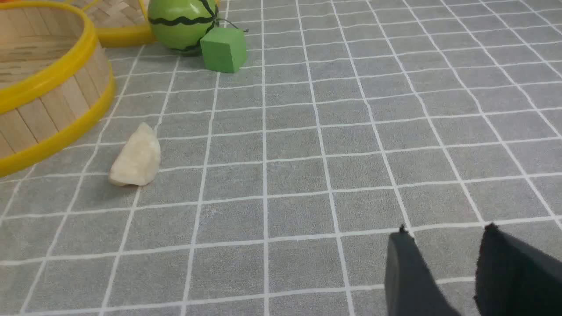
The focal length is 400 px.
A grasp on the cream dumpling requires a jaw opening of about 32 millimeters.
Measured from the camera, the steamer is 329 millimeters away.
